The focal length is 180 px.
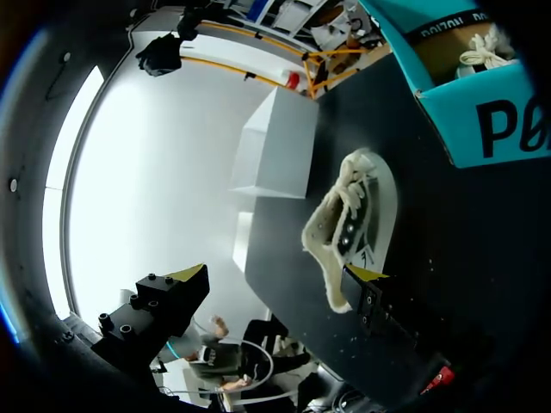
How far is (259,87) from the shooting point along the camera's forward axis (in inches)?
67.57

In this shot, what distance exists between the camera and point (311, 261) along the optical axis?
401 millimetres

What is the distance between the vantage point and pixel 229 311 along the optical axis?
5.168ft

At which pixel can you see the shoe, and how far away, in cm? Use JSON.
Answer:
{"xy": [355, 216], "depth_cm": 22.4}

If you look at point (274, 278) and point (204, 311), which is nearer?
point (274, 278)

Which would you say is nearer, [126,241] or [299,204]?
[299,204]

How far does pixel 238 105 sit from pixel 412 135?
1.785 m

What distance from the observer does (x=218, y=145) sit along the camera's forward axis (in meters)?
1.572

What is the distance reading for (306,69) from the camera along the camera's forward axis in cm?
155.6

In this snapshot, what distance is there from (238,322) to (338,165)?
188.9cm

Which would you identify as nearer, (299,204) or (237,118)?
(299,204)

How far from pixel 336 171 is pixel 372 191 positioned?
159 millimetres

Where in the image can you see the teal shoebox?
(486, 120)

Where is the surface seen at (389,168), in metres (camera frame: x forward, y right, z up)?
(0.254, 0.187, 0.059)

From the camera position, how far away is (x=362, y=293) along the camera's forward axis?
77 millimetres

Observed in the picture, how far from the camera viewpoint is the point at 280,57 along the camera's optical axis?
1.568 m

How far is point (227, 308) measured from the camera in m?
1.571

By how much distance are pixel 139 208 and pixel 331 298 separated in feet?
5.450

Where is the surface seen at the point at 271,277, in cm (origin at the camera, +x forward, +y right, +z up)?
(56.1, -1.4, -23.9)
